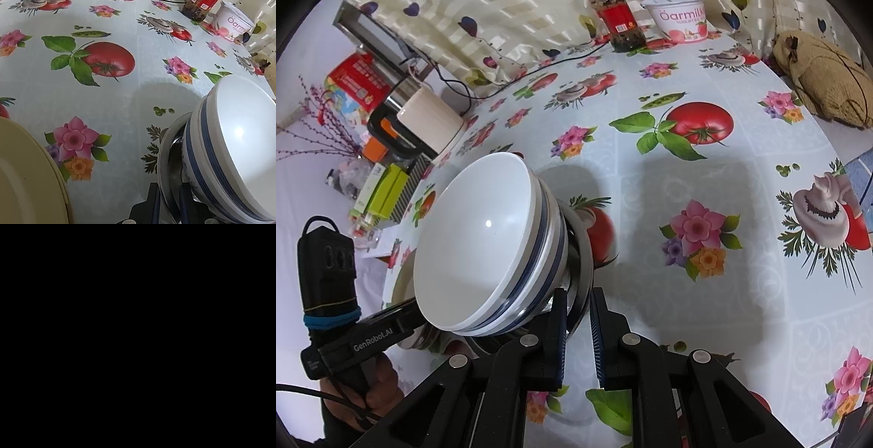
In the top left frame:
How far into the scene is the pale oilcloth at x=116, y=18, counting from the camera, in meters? 0.281 meters.
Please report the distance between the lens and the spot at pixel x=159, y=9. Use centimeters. 37.8 centimeters.
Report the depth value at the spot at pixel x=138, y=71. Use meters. 0.221 meters.
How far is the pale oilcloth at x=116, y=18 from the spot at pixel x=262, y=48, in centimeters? 62.0 centimeters.
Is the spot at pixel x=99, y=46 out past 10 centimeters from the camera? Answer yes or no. Yes.
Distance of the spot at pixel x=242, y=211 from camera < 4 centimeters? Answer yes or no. No.
